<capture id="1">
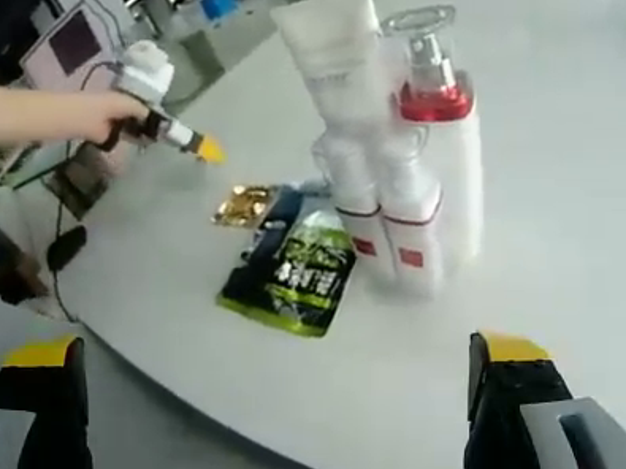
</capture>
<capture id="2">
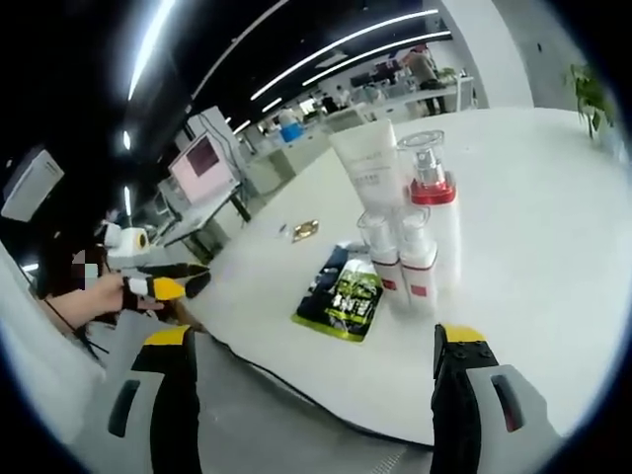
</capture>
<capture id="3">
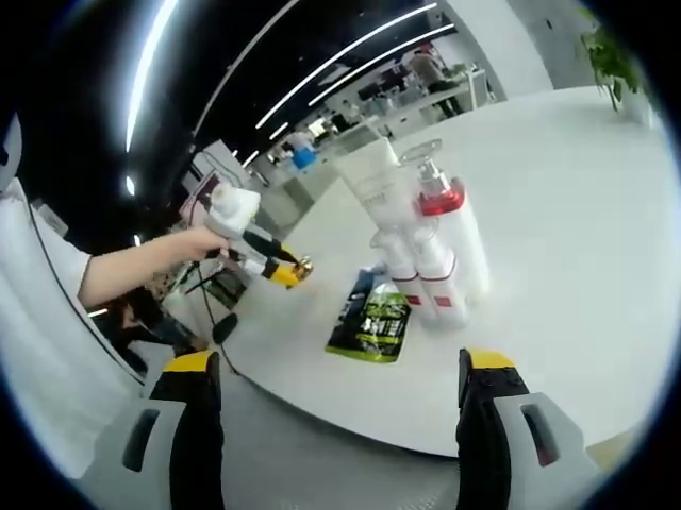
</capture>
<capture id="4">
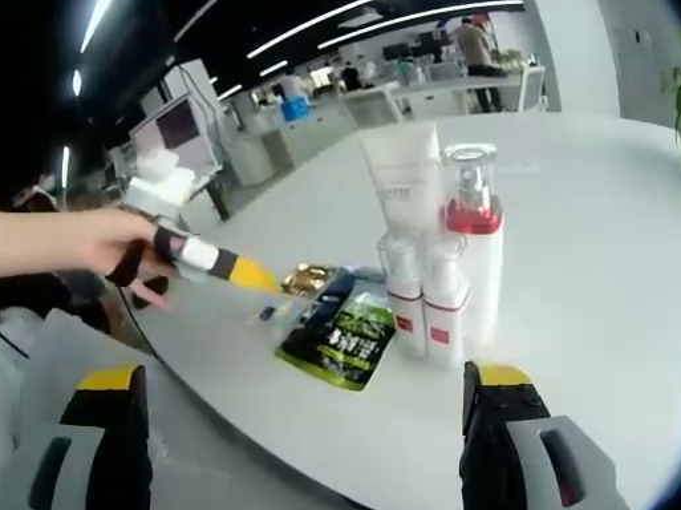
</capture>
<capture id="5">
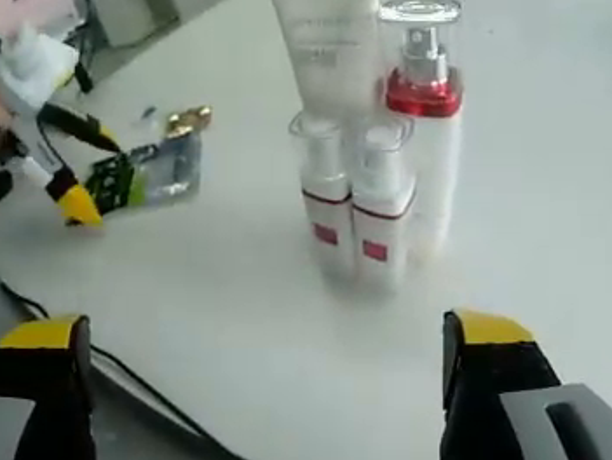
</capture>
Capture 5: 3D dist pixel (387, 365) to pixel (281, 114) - 30.3 centimetres
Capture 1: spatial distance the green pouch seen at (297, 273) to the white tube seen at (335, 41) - 18.1 centimetres
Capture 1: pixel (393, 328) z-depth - 21.7 centimetres
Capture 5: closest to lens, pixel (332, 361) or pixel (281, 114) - pixel (332, 361)
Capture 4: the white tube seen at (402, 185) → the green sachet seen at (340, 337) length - 16.9 centimetres
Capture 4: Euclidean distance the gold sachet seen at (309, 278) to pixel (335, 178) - 40.8 centimetres
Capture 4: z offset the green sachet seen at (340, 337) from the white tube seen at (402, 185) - 9.5 centimetres
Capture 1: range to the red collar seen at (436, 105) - 14.3 centimetres
